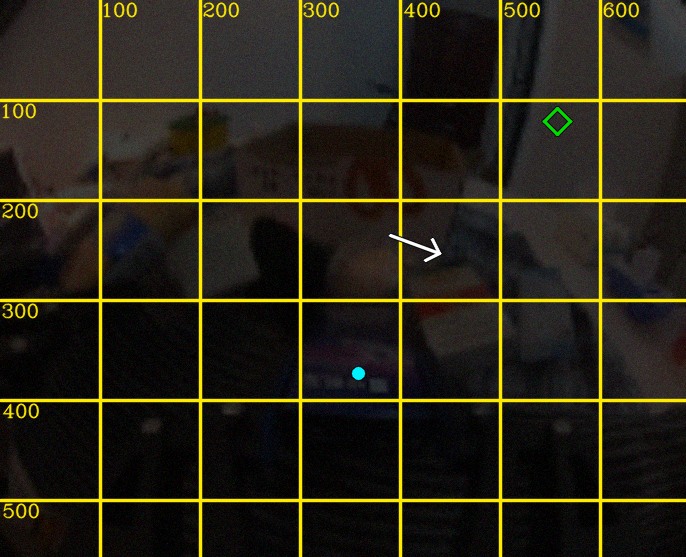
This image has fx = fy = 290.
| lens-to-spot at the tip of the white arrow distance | 10in |
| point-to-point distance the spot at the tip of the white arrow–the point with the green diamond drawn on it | 60in |
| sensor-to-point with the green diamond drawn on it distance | 39in |
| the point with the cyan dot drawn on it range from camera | 4in |
